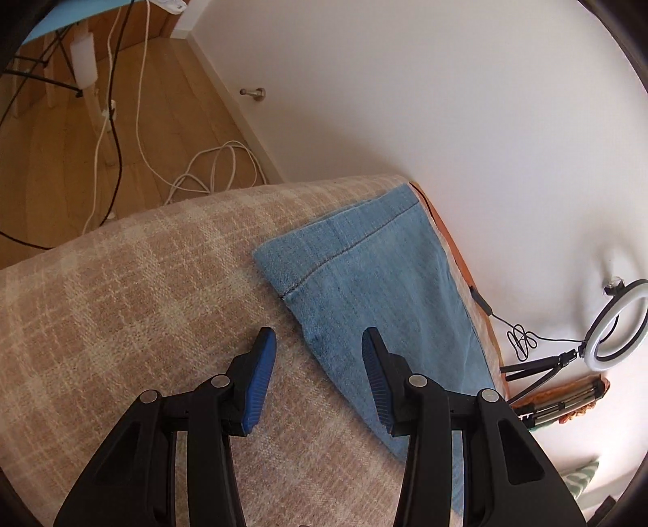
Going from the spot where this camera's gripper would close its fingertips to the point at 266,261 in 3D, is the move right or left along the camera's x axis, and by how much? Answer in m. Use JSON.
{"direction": "left", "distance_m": 0.028}

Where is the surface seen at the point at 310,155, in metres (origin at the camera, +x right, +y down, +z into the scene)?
(-0.023, -0.284, 0.587)

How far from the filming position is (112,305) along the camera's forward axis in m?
0.07

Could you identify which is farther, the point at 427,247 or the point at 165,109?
the point at 165,109

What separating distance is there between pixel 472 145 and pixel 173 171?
649 millimetres

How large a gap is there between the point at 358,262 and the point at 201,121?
67.7cm

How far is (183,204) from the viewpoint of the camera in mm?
120

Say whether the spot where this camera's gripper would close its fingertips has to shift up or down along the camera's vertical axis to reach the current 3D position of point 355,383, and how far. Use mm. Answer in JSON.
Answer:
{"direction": "down", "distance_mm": 34}

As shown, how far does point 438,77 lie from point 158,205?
63.9 centimetres

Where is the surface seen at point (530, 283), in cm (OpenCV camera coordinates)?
(47.2, 3.7, 40.7)

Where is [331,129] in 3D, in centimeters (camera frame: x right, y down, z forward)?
(2.7, -33.1, 53.2)

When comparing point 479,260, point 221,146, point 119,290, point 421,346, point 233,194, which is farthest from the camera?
point 221,146

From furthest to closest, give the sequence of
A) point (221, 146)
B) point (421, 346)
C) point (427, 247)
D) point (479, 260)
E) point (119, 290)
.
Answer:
point (221, 146), point (479, 260), point (427, 247), point (421, 346), point (119, 290)

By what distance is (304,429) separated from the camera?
0.10m

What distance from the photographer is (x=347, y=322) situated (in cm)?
15.0

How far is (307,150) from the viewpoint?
58.6cm

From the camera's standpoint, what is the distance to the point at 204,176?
52.3 cm

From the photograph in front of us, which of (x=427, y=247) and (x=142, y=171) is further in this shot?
(x=142, y=171)

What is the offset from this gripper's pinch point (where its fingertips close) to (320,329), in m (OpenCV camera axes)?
(0.001, 0.000, 0.005)

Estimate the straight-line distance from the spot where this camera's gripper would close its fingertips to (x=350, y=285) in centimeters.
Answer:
4.8

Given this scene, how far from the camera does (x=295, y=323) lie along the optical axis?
13.1 centimetres

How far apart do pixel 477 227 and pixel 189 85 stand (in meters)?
0.95

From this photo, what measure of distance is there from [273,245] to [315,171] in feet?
1.68

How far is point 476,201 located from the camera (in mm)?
435

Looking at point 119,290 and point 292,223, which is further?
point 292,223

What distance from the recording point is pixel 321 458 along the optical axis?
0.332ft

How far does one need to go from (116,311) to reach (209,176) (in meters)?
0.55
